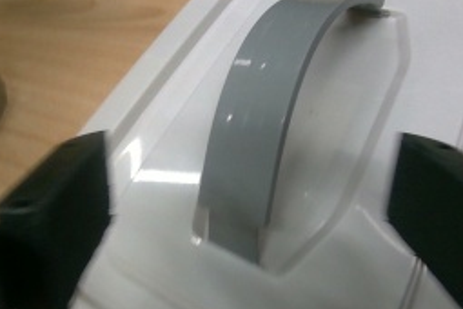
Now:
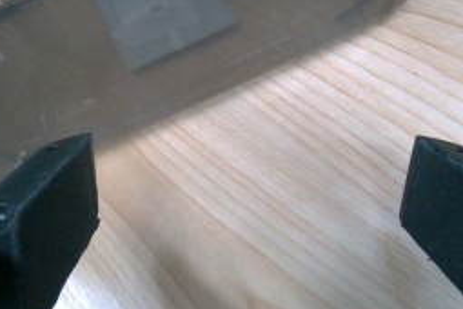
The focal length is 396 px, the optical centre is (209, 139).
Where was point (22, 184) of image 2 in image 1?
on the gripper
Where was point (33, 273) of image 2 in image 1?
on the gripper
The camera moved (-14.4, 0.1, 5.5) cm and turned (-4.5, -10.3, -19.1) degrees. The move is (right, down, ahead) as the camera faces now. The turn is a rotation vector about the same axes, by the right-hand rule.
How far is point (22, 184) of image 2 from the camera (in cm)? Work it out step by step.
In image 1: it moves with the camera, so can't triangulate
Estimated depth ≈ 7.0 cm
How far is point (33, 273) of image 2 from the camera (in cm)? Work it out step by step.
In image 1: it moves with the camera, so can't triangulate
Estimated depth ≈ 6.6 cm
